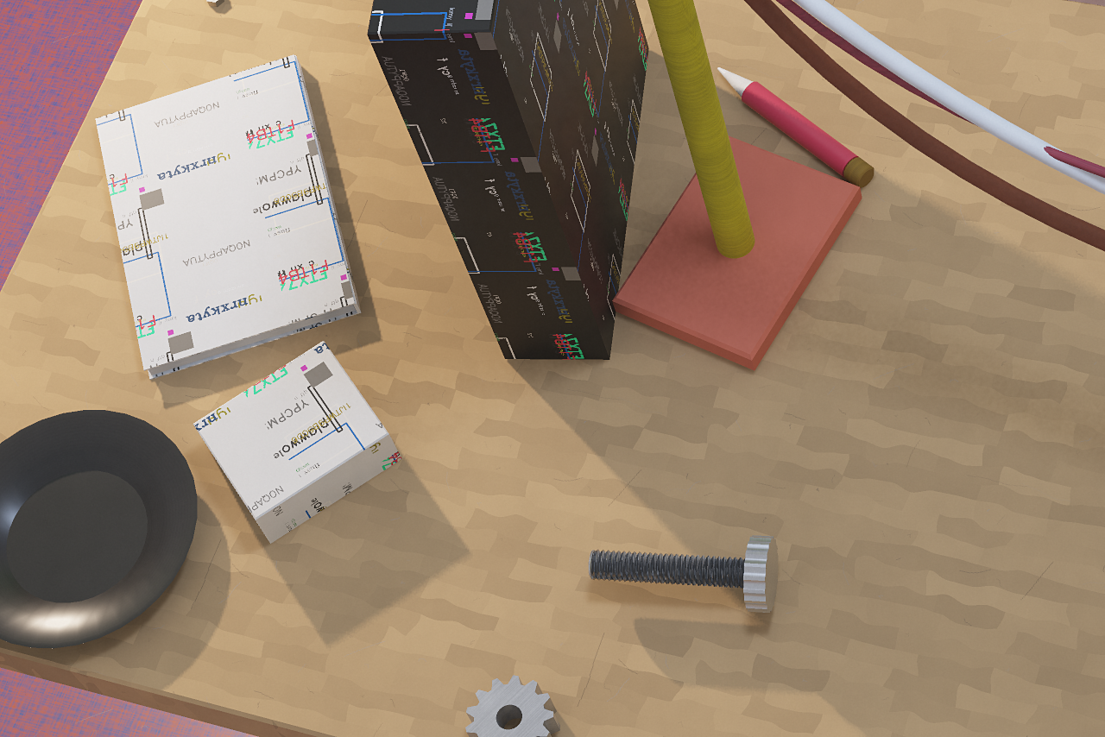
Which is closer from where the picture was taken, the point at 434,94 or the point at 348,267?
the point at 434,94

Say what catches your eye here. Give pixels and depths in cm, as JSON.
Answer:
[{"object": "box", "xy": [526, 152], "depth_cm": 138.2}, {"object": "book", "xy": [225, 217], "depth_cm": 163.6}]

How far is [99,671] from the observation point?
1.519 metres

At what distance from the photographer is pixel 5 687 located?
240.9 centimetres

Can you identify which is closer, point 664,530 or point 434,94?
point 434,94

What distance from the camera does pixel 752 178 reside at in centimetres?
157.4

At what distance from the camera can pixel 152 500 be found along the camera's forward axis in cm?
155.7

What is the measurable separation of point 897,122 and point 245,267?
432mm

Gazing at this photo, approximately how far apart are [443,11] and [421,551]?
13.07 inches

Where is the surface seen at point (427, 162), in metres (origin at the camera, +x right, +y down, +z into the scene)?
(-0.061, -0.100, 1.401)

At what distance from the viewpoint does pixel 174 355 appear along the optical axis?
159.6 centimetres

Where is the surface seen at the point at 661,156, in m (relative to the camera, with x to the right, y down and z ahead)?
(0.061, -0.118, 1.611)

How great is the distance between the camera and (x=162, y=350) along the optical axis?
159.9 cm

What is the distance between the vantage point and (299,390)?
60.88 inches

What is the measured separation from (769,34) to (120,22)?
1.236 m

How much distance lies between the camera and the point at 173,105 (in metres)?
1.684

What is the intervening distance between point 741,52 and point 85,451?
1.411ft

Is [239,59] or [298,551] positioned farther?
[239,59]
